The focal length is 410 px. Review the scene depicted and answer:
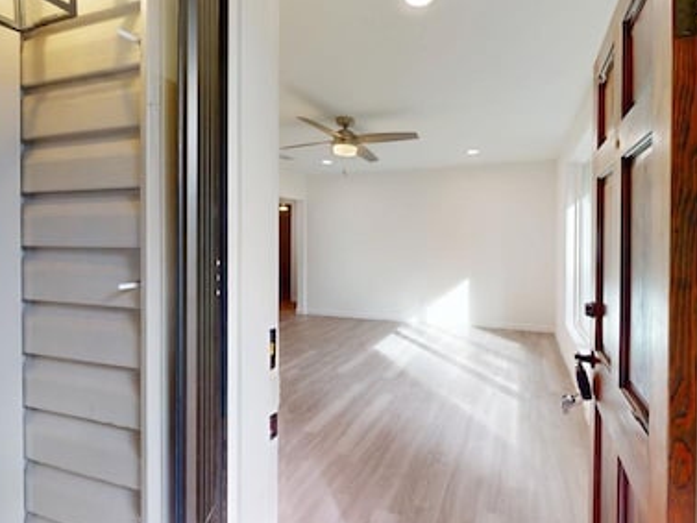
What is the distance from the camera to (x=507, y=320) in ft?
19.5

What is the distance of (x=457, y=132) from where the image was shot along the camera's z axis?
422 cm

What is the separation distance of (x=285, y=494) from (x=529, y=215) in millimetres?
4958

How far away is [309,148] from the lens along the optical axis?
520cm

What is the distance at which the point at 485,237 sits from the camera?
6.05 meters

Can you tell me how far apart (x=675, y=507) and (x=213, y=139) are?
1157 millimetres

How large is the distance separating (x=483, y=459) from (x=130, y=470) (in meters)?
2.11

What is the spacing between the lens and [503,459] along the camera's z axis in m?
2.53

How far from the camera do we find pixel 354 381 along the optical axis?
13.2 ft

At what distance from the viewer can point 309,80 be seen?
301 cm

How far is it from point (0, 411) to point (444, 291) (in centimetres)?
566

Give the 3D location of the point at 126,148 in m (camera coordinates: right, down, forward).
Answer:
(-0.54, -0.29, 1.08)

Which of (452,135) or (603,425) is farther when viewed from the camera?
(452,135)

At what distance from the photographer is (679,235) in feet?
2.01

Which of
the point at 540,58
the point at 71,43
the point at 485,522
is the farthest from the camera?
the point at 540,58

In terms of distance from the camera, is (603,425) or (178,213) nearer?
(178,213)

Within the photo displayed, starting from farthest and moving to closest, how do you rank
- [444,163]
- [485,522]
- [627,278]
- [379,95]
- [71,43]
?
[444,163], [379,95], [485,522], [71,43], [627,278]

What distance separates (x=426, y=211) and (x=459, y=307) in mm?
1614

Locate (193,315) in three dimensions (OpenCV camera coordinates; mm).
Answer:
(-350, 121, 1018)

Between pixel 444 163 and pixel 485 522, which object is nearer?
pixel 485 522

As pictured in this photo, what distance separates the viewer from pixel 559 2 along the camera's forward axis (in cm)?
183

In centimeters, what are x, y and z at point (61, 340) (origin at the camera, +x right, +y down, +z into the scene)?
(-77, 21, 125)

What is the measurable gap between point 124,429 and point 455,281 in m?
5.65
